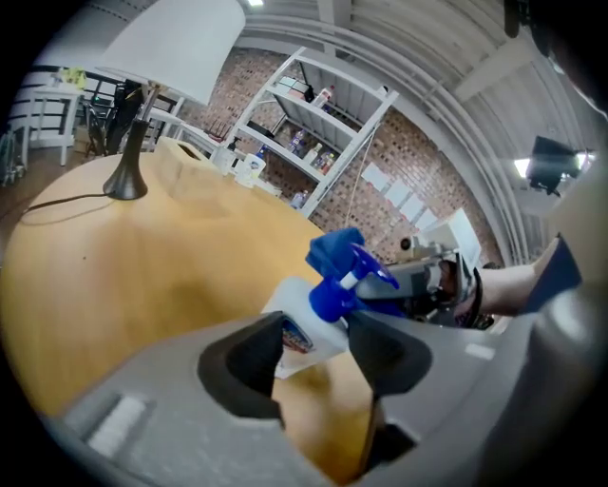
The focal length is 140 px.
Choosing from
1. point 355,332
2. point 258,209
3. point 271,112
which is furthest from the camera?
point 271,112

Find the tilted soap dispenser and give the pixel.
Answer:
(296, 316)

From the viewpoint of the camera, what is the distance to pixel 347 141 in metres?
1.076

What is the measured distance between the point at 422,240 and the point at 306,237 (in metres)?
0.441

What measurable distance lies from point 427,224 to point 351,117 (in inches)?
60.85

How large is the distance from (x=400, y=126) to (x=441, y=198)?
0.984 metres

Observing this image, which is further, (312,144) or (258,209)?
(312,144)

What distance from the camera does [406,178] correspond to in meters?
1.378

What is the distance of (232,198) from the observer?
42.7cm

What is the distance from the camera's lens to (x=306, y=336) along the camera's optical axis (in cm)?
8.5

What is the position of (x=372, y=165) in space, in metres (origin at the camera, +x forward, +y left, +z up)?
(1.400, -0.687, 0.837)

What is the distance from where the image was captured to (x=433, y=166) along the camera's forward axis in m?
1.278

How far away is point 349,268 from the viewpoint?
0.117 metres

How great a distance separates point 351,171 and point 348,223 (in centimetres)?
58.1

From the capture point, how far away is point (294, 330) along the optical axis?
90 millimetres

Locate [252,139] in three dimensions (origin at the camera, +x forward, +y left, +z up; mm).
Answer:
(1498, 728, 1270)

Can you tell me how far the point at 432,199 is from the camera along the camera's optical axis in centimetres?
138.4

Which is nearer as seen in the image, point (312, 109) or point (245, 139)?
point (312, 109)
